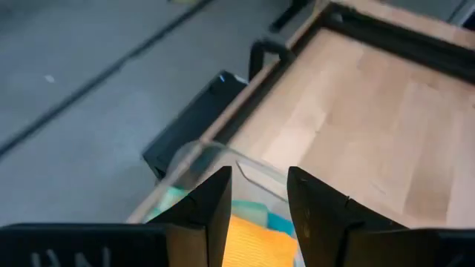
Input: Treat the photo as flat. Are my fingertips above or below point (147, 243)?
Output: above
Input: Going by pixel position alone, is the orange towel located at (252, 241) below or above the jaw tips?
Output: below
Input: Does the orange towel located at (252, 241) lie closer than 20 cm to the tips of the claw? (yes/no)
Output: yes
